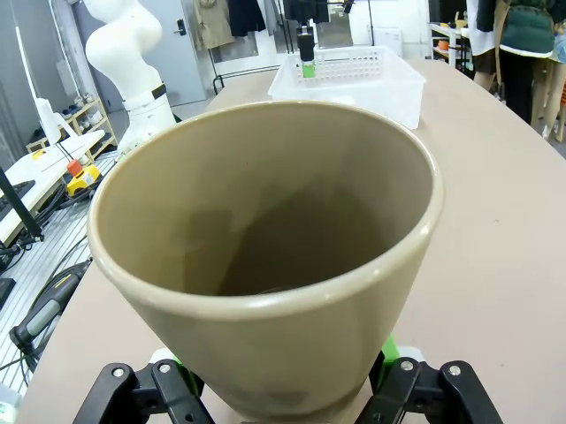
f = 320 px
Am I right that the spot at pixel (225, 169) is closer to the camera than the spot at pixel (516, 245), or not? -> yes
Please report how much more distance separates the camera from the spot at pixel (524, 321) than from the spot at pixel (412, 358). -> about 3 inches
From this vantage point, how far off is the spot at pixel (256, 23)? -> about 123 inches
